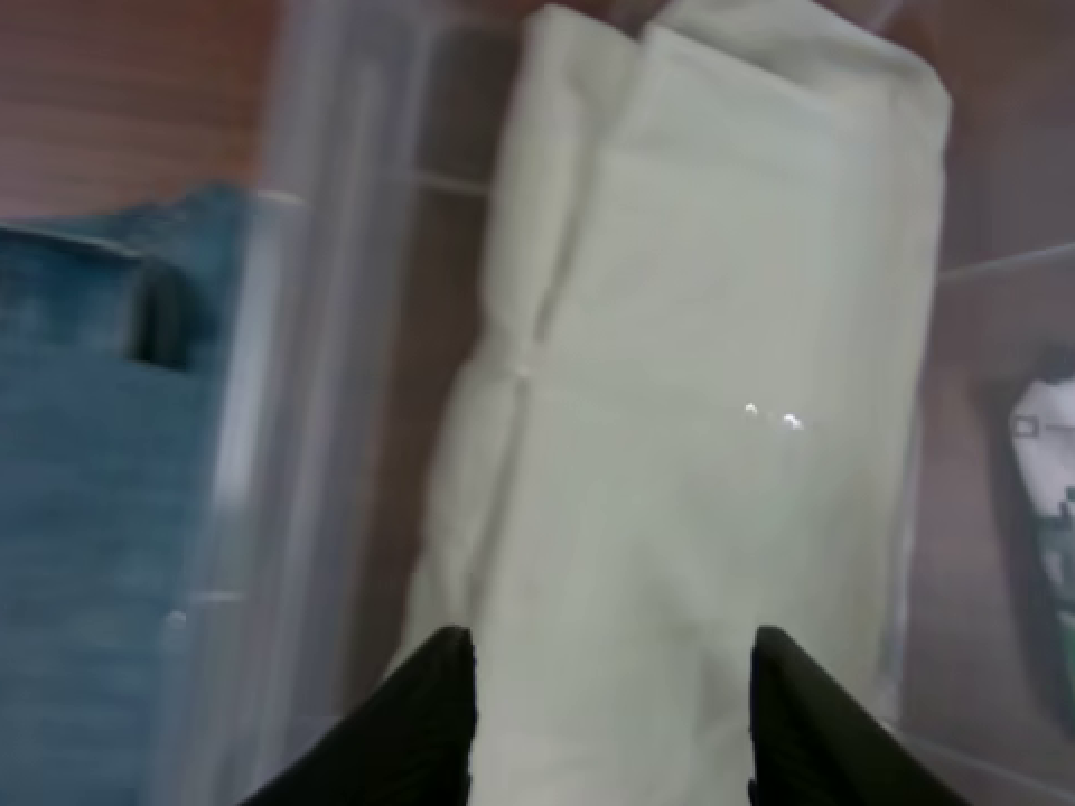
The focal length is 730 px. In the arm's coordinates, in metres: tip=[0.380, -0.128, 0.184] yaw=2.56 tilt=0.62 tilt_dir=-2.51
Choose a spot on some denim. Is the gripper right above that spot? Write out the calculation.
Denim: at (57, 433)
Where the gripper would land: (507, 564)
Error right in the image ≈ -0.150 m
Error up in the image ≈ 0.040 m
Image right, in the arm's axes = (cos(yaw), sin(yaw)) = (cos(2.56), sin(2.56)) = (-0.836, 0.549)
Image up, in the arm's axes = (-sin(yaw), cos(yaw)) = (-0.549, -0.836)
Move = error right × image right + error up × image up = -0.150 × (-0.836, 0.549) + 0.040 × (-0.549, -0.836) = (0.103, -0.116) m
New position = tip + move = (0.380, -0.128) + (0.103, -0.116) = (0.483, -0.244) m
Distance to move = √(0.103² + (-0.116)²) = 0.155 m
Lined up (within 0.02 m)? 0.155 ≥ 0.02, so no
